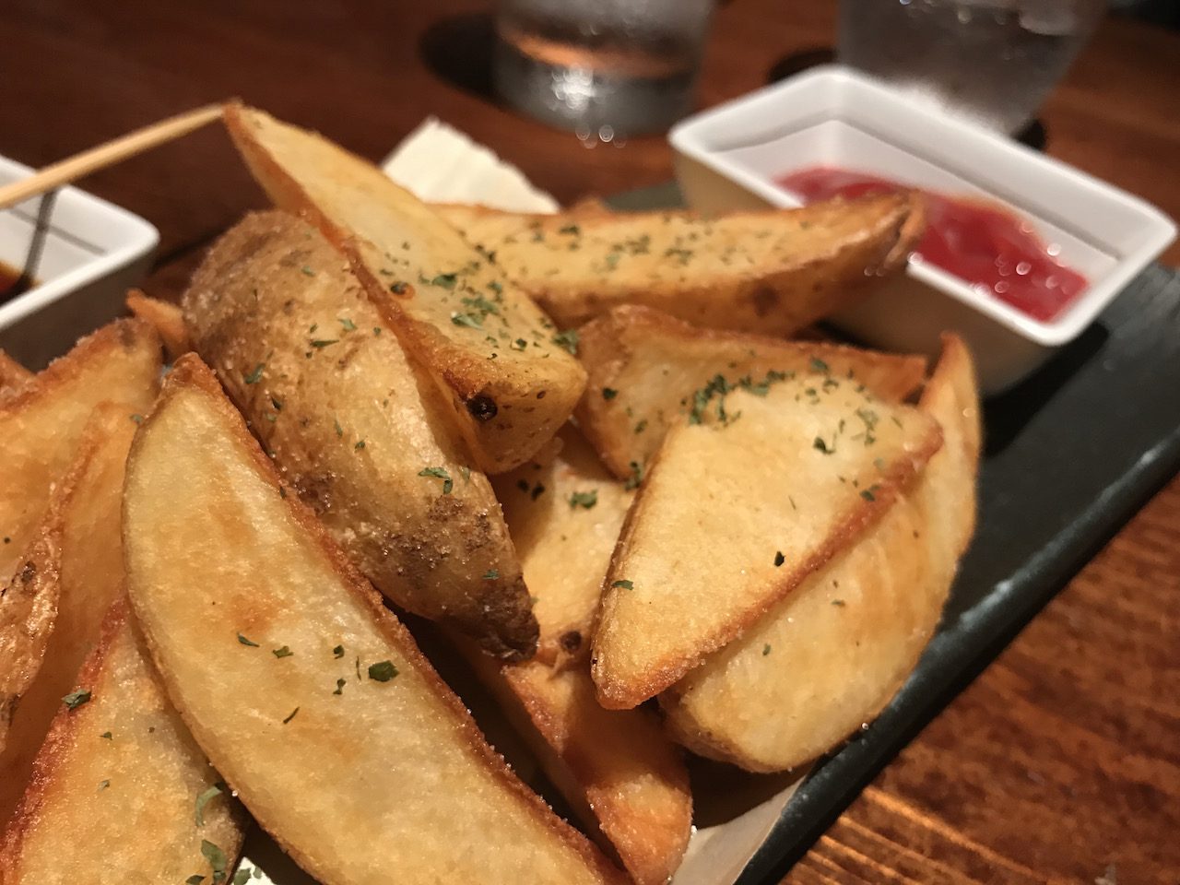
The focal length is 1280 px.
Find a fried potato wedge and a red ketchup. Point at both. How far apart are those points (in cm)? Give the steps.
Fried potato wedge: at (706, 260), depth ≈ 18.6 cm
Red ketchup: at (968, 242), depth ≈ 23.6 cm
Offset in the image plane ≈ 5.4 cm
Depth offset = 23.6 − 18.6 = 5.0 cm
Total distance = √(offset in the image plane² + depth offset²) = √(5.4² + 5.0²) = 7.4 cm
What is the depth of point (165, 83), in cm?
30.0
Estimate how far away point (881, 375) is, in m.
0.19
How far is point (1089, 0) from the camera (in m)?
0.29
